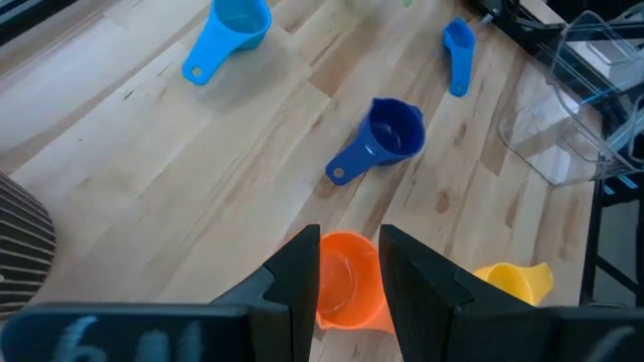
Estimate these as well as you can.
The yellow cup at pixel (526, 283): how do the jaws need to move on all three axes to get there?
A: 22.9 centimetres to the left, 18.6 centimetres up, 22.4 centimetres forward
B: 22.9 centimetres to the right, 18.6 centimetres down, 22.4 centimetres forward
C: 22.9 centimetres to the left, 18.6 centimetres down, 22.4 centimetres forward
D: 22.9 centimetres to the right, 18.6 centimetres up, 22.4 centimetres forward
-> B
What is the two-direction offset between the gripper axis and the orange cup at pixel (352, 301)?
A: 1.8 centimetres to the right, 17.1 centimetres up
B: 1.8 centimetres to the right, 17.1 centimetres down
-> B
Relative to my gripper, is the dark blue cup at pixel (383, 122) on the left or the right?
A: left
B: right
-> B
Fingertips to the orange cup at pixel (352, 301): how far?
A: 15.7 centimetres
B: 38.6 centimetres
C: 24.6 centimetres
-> C
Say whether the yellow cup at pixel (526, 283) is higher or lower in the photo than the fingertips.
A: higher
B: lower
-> B
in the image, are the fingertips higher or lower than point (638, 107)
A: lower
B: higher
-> A
